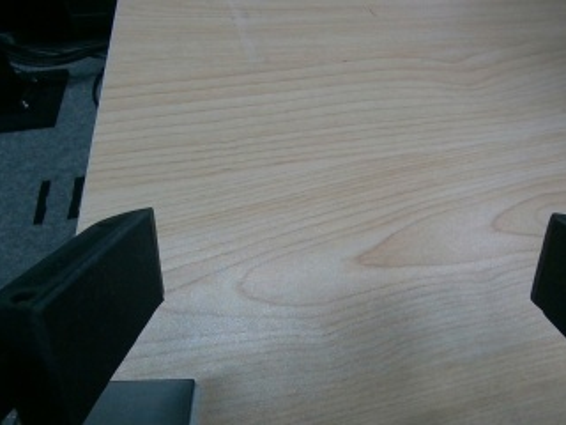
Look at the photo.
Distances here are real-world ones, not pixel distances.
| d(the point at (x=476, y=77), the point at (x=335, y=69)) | 8.2 cm |
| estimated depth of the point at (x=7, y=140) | 113.0 cm |
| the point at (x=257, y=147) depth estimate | 17.7 cm |
